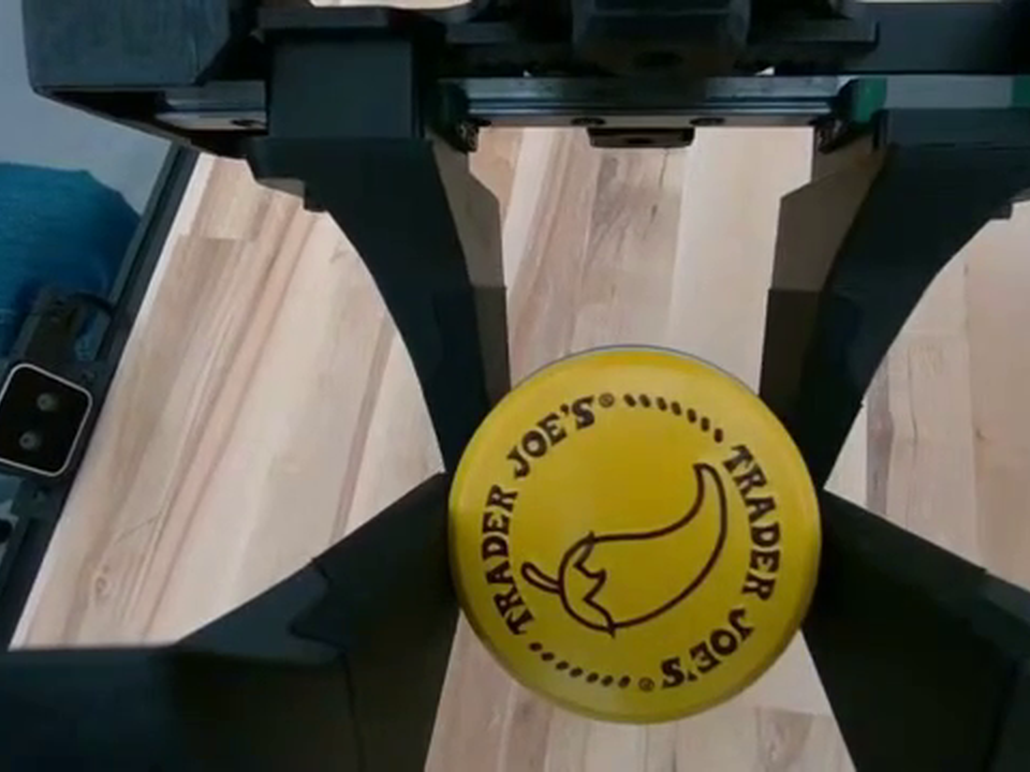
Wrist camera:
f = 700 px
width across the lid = 4.6 cm
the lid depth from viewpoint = 8.8 cm
